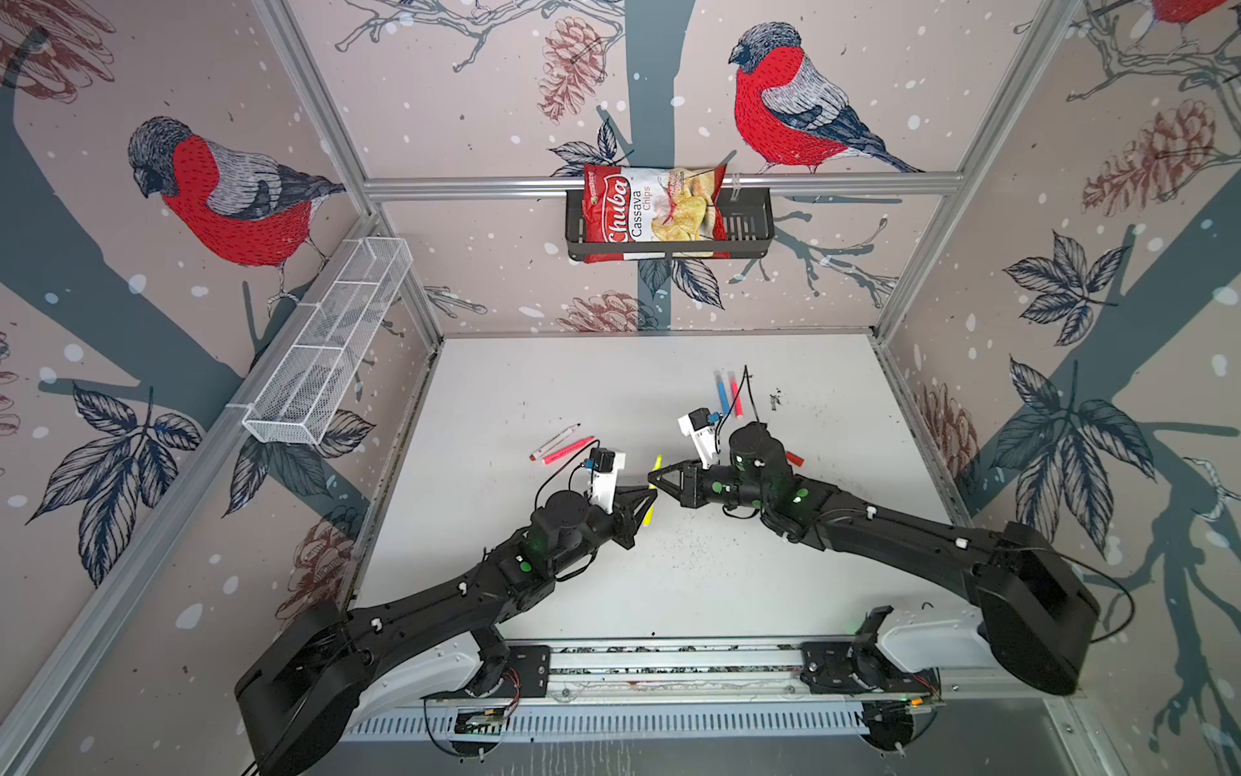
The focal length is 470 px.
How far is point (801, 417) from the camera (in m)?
1.074
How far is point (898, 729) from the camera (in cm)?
70.7
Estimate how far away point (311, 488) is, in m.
0.820
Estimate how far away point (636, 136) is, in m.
0.917
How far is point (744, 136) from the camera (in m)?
0.911
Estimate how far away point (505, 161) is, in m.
0.925
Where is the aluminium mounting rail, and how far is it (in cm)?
(585, 673), 75.7 cm
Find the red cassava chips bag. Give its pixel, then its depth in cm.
(624, 202), 89.1 cm
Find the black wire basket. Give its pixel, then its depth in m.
(749, 215), 0.961 m
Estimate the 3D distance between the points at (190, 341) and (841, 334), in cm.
130.4
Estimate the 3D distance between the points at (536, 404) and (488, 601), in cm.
57.5
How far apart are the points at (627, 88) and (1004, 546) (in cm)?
87.0
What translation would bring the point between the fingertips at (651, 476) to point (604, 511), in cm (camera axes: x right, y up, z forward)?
-7.2, -3.5, -7.9
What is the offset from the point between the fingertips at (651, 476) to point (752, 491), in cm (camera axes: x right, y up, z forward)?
13.5, 0.9, -13.4
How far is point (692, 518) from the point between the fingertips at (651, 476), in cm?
19.3
